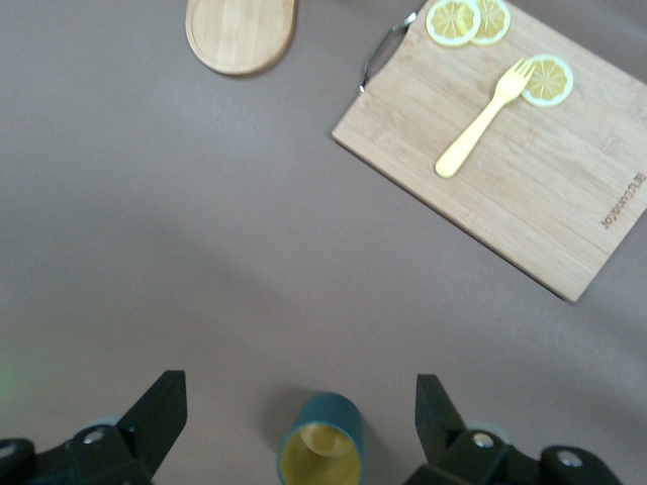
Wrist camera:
fingers-to-yellow fork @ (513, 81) vertical offset, gripper frame: 0.220 m up
range to the rectangular wooden cutting board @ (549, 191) from gripper tips: 0.387 m
vertical error from the gripper axis to the cup, wrist view: 0.200 m down
remaining TCP advance to the yellow fork: 0.283 m
measured depth of the cup: 0.456 m
